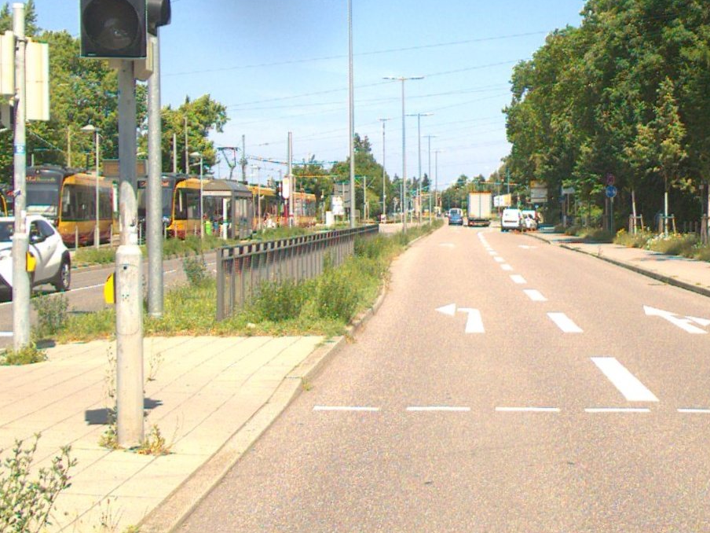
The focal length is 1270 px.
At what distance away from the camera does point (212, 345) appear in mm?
13669

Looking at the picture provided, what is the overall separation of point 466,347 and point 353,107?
92.2 feet

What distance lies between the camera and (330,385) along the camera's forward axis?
37.0ft

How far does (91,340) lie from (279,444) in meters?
6.93

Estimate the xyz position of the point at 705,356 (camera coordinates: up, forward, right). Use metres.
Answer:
(-0.92, 13.26, 3.72)

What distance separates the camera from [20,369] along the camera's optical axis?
12.3m

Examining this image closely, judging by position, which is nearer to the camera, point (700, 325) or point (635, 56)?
point (700, 325)

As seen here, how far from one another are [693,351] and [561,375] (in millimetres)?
2621

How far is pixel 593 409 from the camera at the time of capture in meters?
9.81

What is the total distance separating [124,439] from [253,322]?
756cm

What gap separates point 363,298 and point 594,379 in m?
7.99

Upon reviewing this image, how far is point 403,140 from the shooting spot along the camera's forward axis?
70970 millimetres

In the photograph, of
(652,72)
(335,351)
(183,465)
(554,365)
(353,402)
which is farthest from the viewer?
(652,72)

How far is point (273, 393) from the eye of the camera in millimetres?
10365

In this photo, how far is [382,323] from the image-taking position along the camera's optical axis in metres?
17.4

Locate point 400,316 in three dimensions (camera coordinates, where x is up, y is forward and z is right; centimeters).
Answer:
(-70, 1867, 67)

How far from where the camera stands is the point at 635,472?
7.26 metres

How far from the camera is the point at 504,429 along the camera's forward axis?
8868 mm

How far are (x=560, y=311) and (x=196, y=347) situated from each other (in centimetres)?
765

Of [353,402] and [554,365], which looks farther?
[554,365]

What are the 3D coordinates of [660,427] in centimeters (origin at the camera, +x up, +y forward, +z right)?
(-109, 891, 217)

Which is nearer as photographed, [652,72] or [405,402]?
[405,402]

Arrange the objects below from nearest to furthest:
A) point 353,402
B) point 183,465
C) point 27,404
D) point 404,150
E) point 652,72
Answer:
point 183,465 → point 27,404 → point 353,402 → point 652,72 → point 404,150
